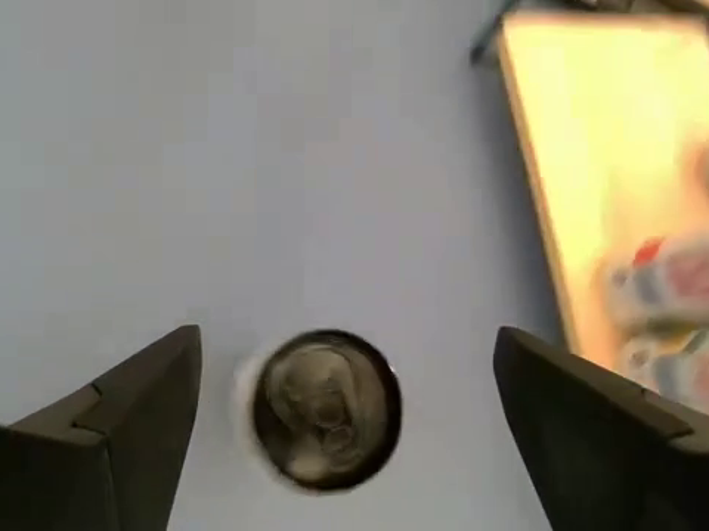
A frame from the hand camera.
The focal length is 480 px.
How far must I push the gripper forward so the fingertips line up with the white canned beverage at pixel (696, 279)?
roughly 0.144 m

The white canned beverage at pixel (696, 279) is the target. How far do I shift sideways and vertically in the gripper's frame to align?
right: 0.199 m and down: 0.041 m

